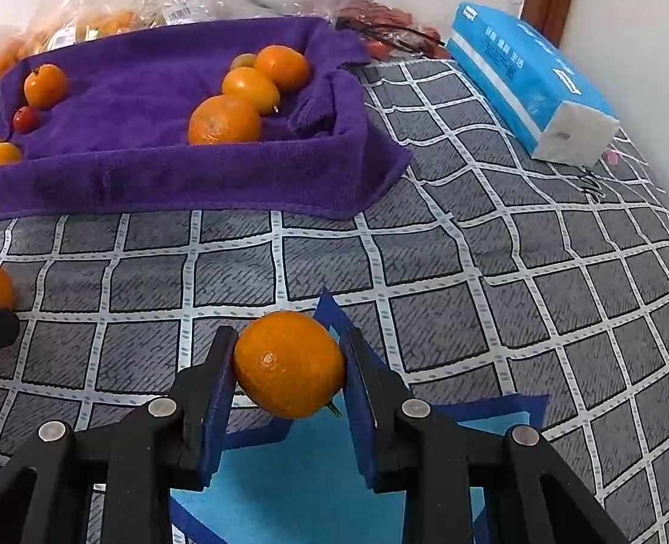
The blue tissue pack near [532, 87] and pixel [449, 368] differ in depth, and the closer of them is pixel [449, 368].
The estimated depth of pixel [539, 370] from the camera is 14.1 centimeters.
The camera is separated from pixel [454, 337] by 15.0 centimeters.
